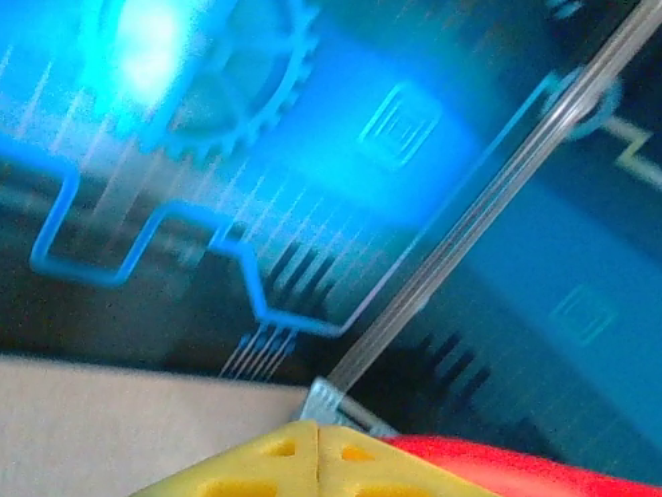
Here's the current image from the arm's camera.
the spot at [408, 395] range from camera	102 cm
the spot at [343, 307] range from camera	100 cm
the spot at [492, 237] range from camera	97 cm
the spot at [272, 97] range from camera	67 cm
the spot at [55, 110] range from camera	55 cm
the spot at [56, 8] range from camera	50 cm
